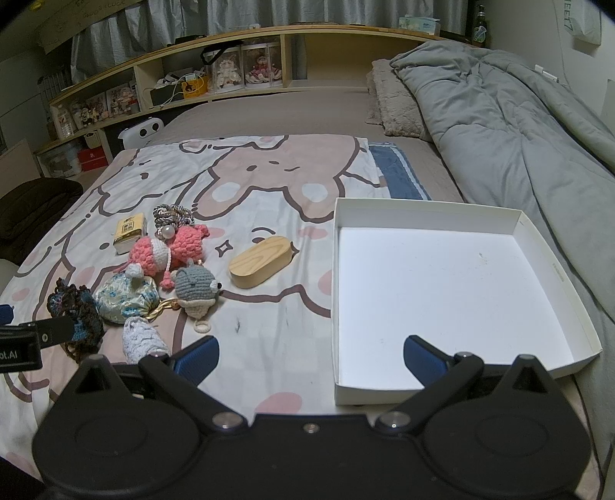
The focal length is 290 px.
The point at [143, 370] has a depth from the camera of 0.07 metres.
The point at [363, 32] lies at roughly 0.83 metres from the camera.
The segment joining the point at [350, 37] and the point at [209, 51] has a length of 0.66 metres.
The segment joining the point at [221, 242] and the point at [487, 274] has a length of 0.39 metres.
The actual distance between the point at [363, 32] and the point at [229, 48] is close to 0.57 metres.
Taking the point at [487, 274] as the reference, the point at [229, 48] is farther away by 0.59 metres.
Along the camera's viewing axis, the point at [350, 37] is 1.03 metres out.
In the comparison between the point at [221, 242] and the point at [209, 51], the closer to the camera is the point at [221, 242].
